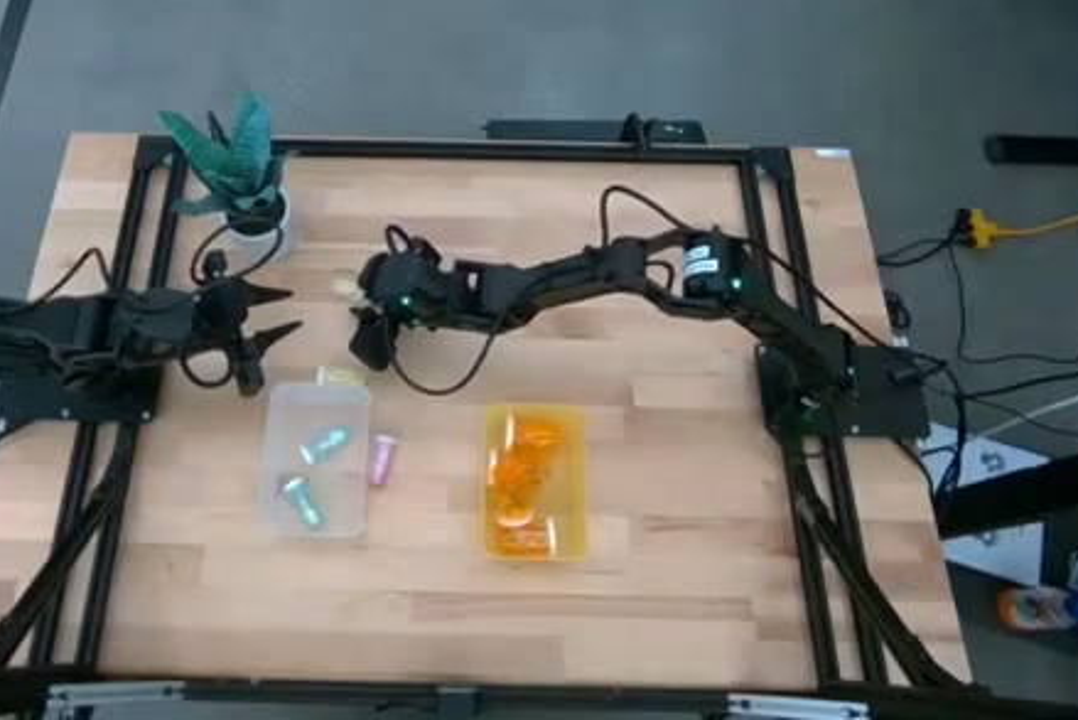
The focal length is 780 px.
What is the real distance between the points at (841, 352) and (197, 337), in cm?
74.9
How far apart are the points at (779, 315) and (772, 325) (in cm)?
1.8
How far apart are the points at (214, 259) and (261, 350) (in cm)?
12.7
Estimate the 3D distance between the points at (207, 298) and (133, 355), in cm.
10.4
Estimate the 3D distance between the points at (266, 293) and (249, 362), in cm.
10.5
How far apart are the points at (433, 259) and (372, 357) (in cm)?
16.2
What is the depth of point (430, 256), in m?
1.060
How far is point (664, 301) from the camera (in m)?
0.777
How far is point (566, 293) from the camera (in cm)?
84.2
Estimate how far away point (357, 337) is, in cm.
99.8
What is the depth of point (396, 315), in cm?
101.7
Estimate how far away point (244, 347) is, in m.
0.933
